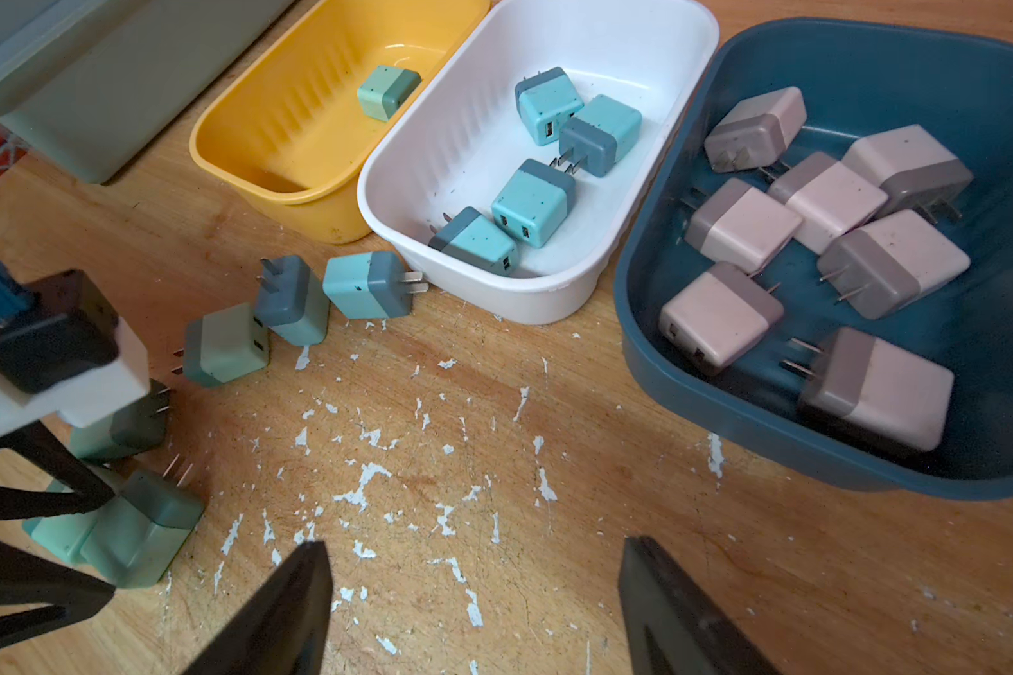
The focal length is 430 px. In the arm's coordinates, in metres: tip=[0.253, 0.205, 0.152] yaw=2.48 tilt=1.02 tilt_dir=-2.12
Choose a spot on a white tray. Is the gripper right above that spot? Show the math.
White tray: at (631, 43)
Where the gripper would land: (526, 581)
Offset right in the picture ~ 0.103 m
Offset up in the picture ~ 0.334 m
Picture right, in the arm's axes = (cos(yaw), sin(yaw)) = (cos(2.48), sin(2.48)) = (-0.789, 0.614)
Picture up, in the arm's axes = (-sin(yaw), cos(yaw)) = (-0.614, -0.789)
Move = offset right * picture right + offset up * picture up = 0.103 * (-0.789, 0.614) + 0.334 * (-0.614, -0.789) = (-0.286, -0.200) m
Goal = tip + move = (0.253, 0.205) + (-0.286, -0.200) = (-0.033, 0.005) m
Length of the move = sqrt((-0.286)**2 + (-0.200)**2) = 0.349 m
Lined up (within 0.02 m)? 0.349 >= 0.02, so no
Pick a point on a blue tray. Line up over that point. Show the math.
Blue tray: at (888, 78)
Where the gripper would land: (526, 581)
Offset right in the picture ~ 0.235 m
Offset up in the picture ~ 0.242 m
Picture right, in the arm's axes = (cos(yaw), sin(yaw)) = (cos(2.48), sin(2.48)) = (-0.789, 0.614)
Picture up, in the arm's axes = (-sin(yaw), cos(yaw)) = (-0.614, -0.789)
Move = offset right * picture right + offset up * picture up = 0.235 * (-0.789, 0.614) + 0.242 * (-0.614, -0.789) = (-0.334, -0.047) m
Goal = tip + move = (0.253, 0.205) + (-0.334, -0.047) = (-0.081, 0.158) m
Length of the move = sqrt((-0.334)**2 + (-0.047)**2) = 0.337 m
Lined up before the move (within 0.02 m)? 0.337 >= 0.02, so no
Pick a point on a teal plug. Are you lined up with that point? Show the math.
Teal plug: at (532, 201)
Where the gripper would land: (526, 581)
Offset right in the picture ~ 0.019 m
Offset up in the picture ~ 0.202 m
Picture right, in the arm's axes = (cos(yaw), sin(yaw)) = (cos(2.48), sin(2.48)) = (-0.789, 0.614)
Picture up, in the arm's axes = (-sin(yaw), cos(yaw)) = (-0.614, -0.789)
Move = offset right * picture right + offset up * picture up = 0.019 * (-0.789, 0.614) + 0.202 * (-0.614, -0.789) = (-0.139, -0.148) m
Goal = tip + move = (0.253, 0.205) + (-0.139, -0.148) = (0.114, 0.057) m
Length of the move = sqrt((-0.139)**2 + (-0.148)**2) = 0.203 m
Lined up (within 0.02 m)? 0.203 >= 0.02, so no
